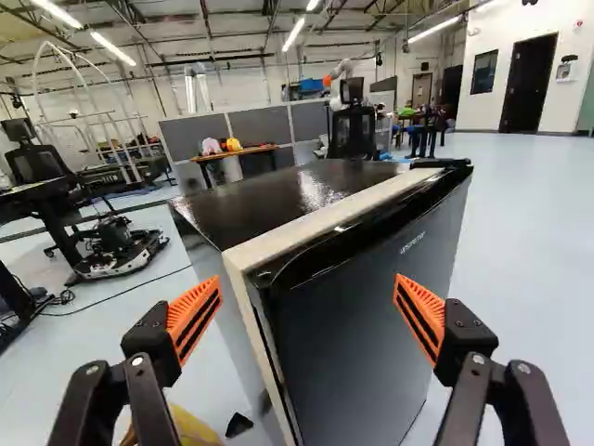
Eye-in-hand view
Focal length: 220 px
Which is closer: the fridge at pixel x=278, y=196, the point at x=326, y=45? the fridge at pixel x=278, y=196
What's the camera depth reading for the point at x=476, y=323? ~0.12 metres
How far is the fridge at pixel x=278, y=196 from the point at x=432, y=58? ~9.82 metres
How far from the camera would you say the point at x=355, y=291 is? ~0.25 metres
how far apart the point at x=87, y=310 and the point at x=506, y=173 ~4.45 metres
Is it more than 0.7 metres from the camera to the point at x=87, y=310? yes
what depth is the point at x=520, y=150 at ~3.88 metres
